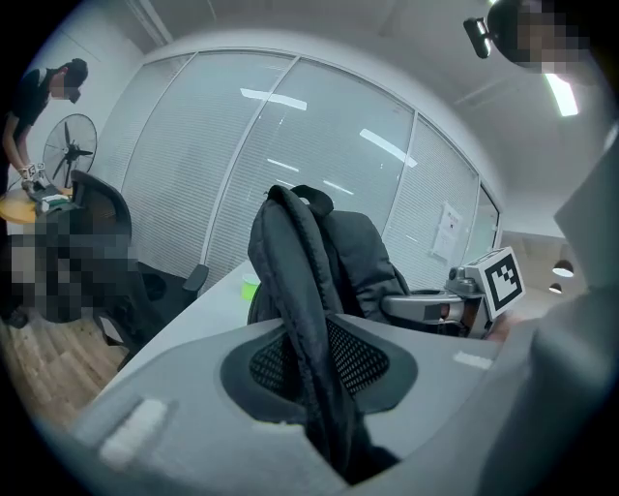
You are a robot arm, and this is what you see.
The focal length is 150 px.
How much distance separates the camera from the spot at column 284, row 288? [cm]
9.6 cm.

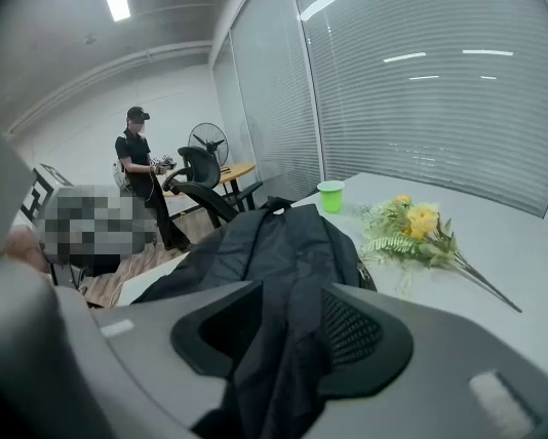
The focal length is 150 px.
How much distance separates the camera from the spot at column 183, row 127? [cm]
222.7 cm.

